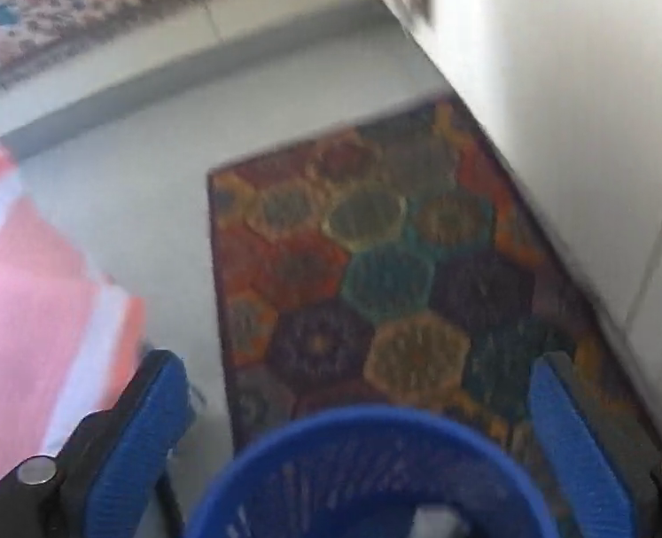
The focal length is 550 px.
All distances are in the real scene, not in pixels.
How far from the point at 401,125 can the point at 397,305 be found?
0.36 m

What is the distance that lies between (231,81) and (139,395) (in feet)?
3.51

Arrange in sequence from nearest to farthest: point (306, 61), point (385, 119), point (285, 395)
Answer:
point (285, 395) < point (385, 119) < point (306, 61)

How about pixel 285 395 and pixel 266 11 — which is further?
pixel 266 11

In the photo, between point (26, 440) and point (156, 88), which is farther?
point (156, 88)

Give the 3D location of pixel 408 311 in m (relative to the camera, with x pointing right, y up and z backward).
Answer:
(0.096, -0.053, -0.670)

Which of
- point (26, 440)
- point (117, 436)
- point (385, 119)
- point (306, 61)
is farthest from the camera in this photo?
point (306, 61)

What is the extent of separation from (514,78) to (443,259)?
0.26m

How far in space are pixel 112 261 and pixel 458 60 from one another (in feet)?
2.00

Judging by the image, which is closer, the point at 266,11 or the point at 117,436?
the point at 117,436

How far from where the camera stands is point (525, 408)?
559 millimetres

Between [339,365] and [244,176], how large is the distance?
1.282 ft

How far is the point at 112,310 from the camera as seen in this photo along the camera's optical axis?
1.075ft

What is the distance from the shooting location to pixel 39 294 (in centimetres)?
28.6

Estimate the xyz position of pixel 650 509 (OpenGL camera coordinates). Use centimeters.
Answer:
(4.7, -3.7, -6.6)

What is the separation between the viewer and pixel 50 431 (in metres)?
0.26

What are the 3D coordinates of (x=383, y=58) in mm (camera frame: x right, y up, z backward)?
(103, 419, -1024)

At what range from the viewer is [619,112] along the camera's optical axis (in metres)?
0.37

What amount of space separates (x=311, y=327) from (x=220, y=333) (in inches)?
4.90

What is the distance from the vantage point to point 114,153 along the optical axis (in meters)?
1.01

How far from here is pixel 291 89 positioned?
40.06 inches

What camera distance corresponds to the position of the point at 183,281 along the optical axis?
2.549ft

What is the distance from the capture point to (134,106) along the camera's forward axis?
103.1cm
